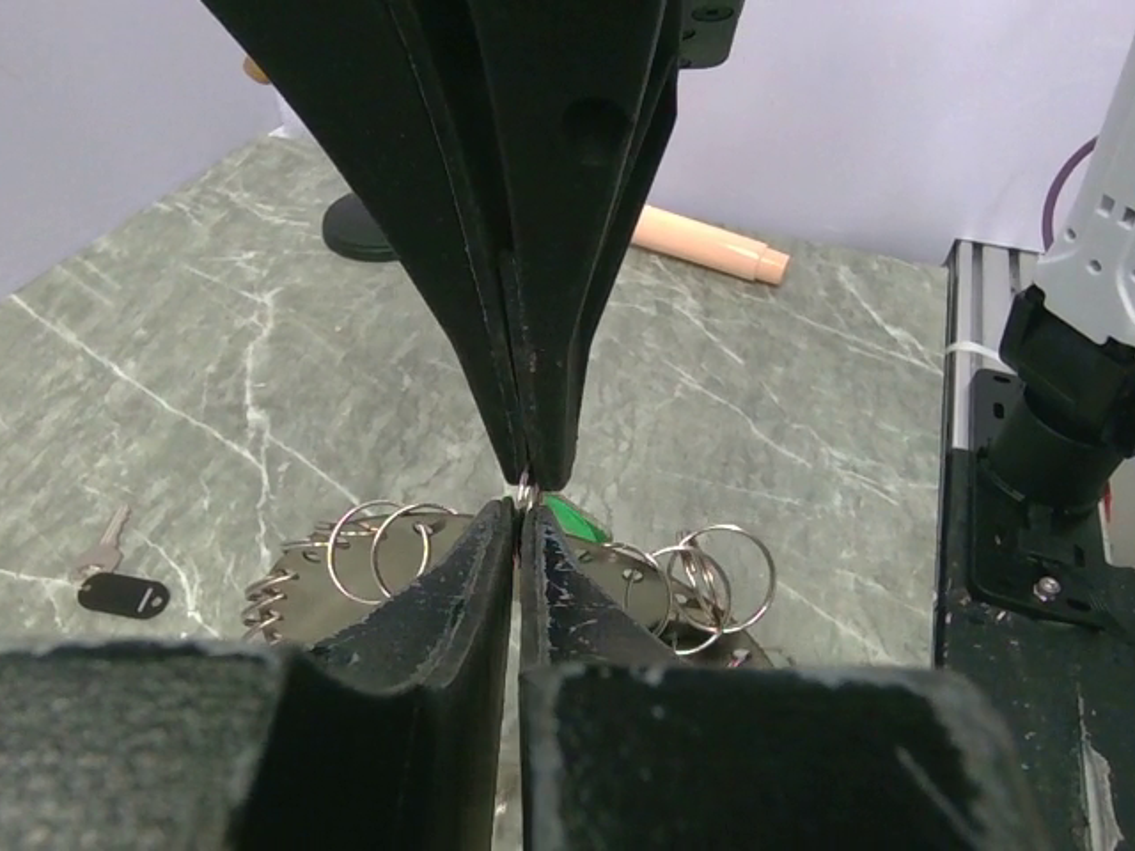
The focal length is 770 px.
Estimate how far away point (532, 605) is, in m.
0.094
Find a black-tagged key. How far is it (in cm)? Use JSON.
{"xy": [121, 594], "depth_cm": 41.0}
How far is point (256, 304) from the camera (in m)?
0.605
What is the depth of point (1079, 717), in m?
0.365
